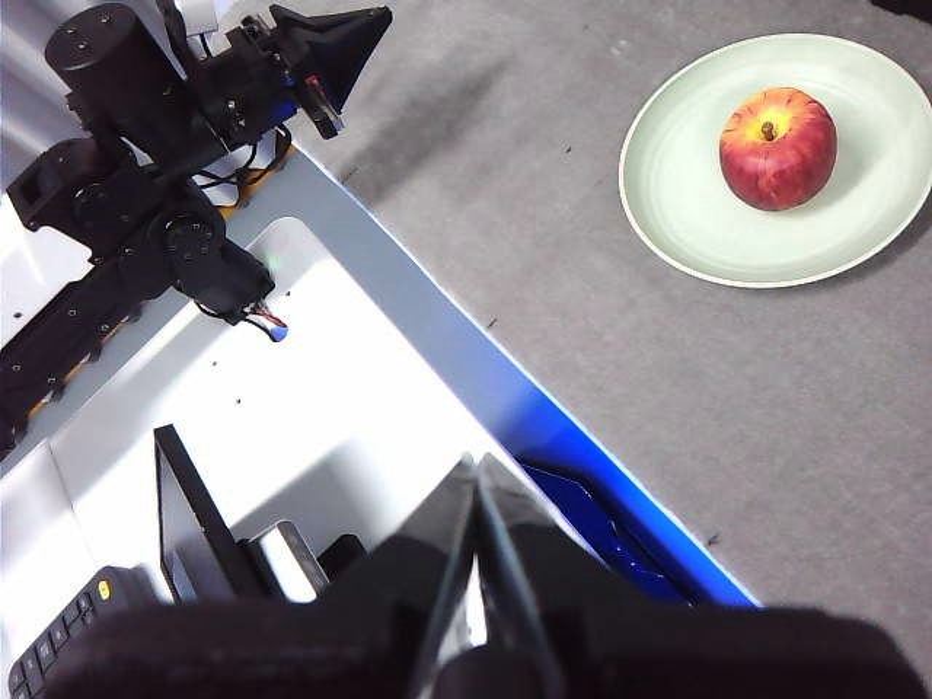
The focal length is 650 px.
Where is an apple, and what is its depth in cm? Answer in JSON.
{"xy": [779, 146], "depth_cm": 40.1}
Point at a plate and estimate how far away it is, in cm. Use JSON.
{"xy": [685, 175], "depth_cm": 49.3}
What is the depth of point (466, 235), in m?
0.546
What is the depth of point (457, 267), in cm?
53.8
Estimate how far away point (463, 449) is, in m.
0.483
